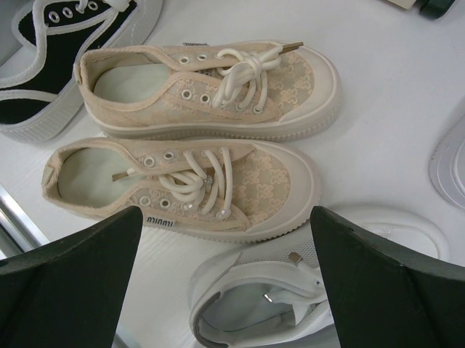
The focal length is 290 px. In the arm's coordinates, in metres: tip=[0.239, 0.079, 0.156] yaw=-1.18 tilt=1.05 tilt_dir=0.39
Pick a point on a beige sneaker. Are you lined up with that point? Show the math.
Beige sneaker: at (220, 190)
Going straight down, the gripper lands at: (226, 219)
Offset right in the image ≈ -0.006 m
Offset up in the image ≈ 0.023 m
Image right, in the arm's axes = (cos(yaw), sin(yaw)) = (cos(-1.18), sin(-1.18)) = (0.381, -0.925)
Image up, in the arm's axes = (-sin(yaw), cos(yaw)) = (0.925, 0.381)
Move = offset right × image right + offset up × image up = -0.006 × (0.381, -0.925) + 0.023 × (0.925, 0.381) = (0.019, 0.014) m
New position = tip + move = (0.239, 0.079) + (0.019, 0.014) = (0.258, 0.093) m
Distance to move = √(0.019² + 0.014²) = 0.024 m
Lined up (within 0.02 m)? 0.024 ≥ 0.02, so no
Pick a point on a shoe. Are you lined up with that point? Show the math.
Shoe: at (41, 98)
Going straight down, the gripper lands at: (226, 219)
Offset right in the image ≈ -0.174 m
Offset up in the image ≈ 0.111 m
Image right, in the arm's axes = (cos(yaw), sin(yaw)) = (cos(-1.18), sin(-1.18)) = (0.381, -0.925)
Image up, in the arm's axes = (-sin(yaw), cos(yaw)) = (0.925, 0.381)
Move = offset right × image right + offset up × image up = -0.174 × (0.381, -0.925) + 0.111 × (0.925, 0.381) = (0.036, 0.203) m
New position = tip + move = (0.239, 0.079) + (0.036, 0.203) = (0.275, 0.282) m
Distance to move = √(0.036² + 0.203²) = 0.206 m
Lined up (within 0.02 m)? 0.206 ≥ 0.02, so no
